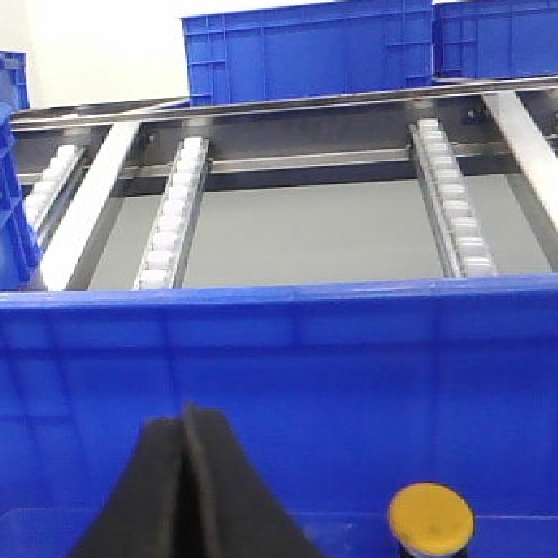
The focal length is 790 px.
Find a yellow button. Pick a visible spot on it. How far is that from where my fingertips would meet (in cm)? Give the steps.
Where the fingertips would meet: pixel (189, 474), depth: about 11.7 cm
Yellow button: pixel (427, 515), depth: about 37.8 cm
Forward = object depth - fingertip depth = 37.8 - 11.7 = 26.1 cm
Right of the fingertips: about 12.0 cm
Down from the fingertips: about 9.1 cm
Distance = sqrt(forward^2 + right^2 + down^2) = sqrt(26.1^2 + 12.0^2 + 9.1^2) = 30.1 cm
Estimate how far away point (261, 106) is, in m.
1.07
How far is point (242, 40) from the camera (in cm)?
141.3
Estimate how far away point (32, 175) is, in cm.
110.8
